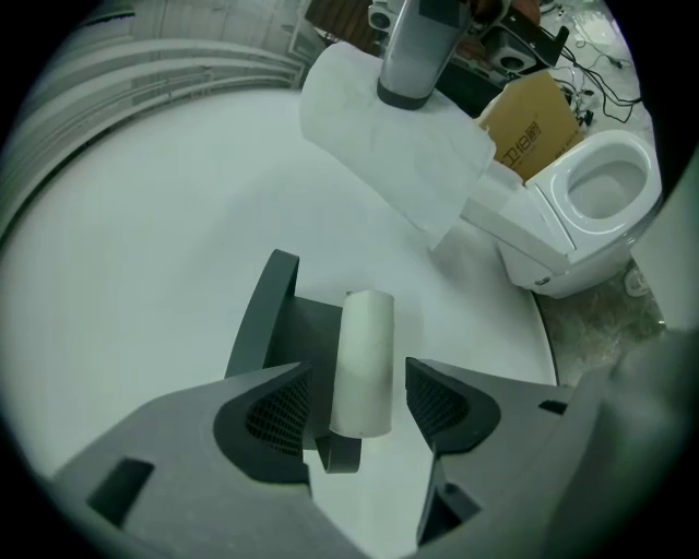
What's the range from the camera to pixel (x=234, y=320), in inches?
6.4
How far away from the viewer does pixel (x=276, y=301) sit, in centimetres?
11.0
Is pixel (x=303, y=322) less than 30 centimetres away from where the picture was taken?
yes
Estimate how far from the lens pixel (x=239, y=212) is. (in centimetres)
22.8
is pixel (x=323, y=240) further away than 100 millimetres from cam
yes
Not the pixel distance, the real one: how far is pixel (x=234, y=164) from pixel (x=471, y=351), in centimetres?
64.4
